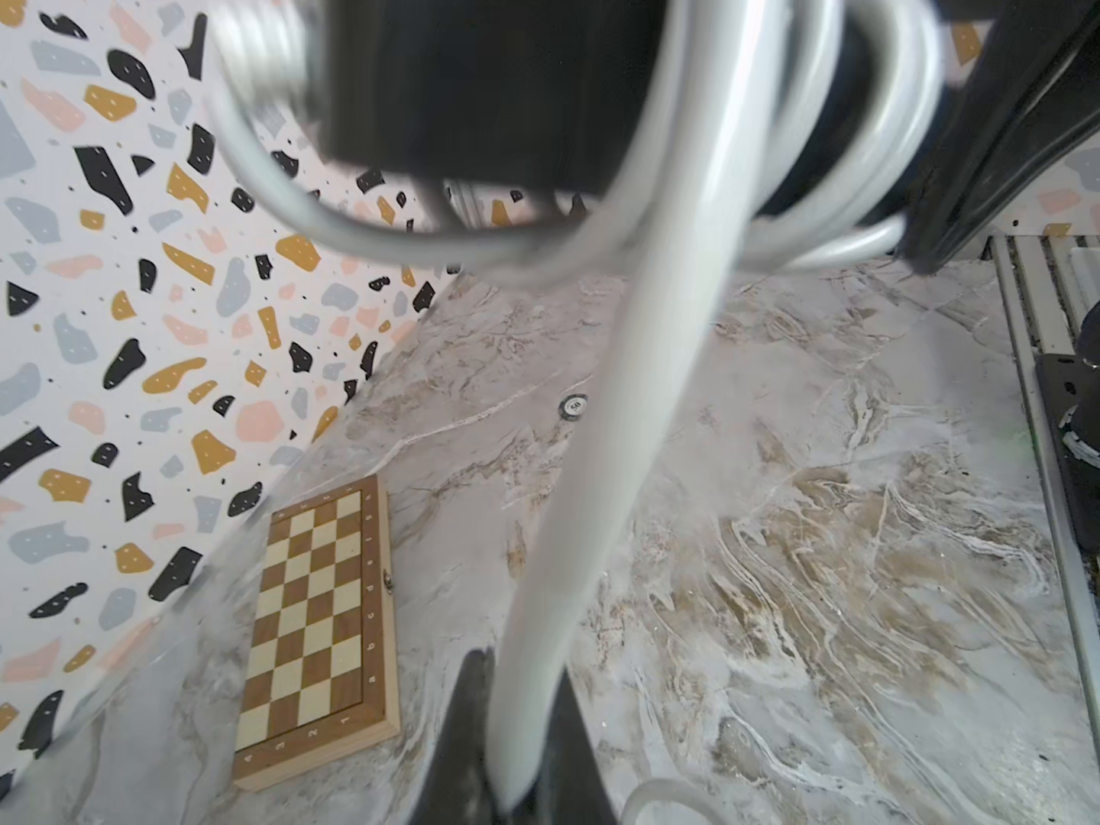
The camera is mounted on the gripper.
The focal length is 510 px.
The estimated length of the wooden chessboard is 24 centimetres.
